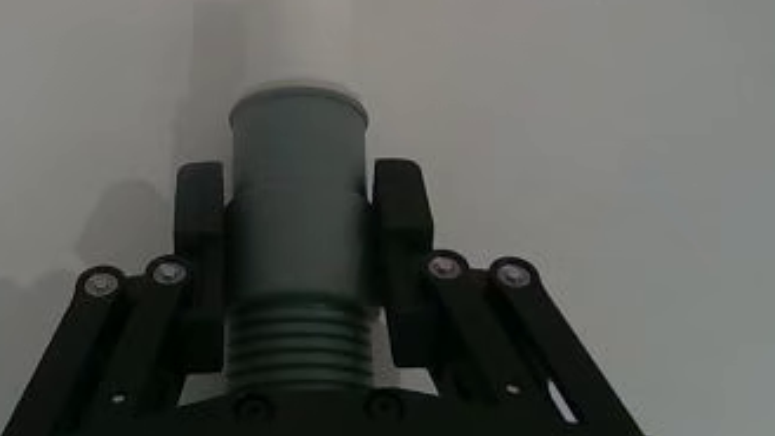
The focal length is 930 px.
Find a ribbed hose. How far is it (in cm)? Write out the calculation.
Pixel: (307, 345)
Endpoints: (229, 342), (368, 342)
Size in pixels = 368 - 229 = 139 px
Actual size ≈ 2.1 cm
Depth = focal length × actual size / size in pixels = 930 × 2.1 / 139 = 14.1 cm
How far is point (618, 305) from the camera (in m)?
0.163
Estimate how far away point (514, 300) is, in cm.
13.0
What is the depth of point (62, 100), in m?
0.159
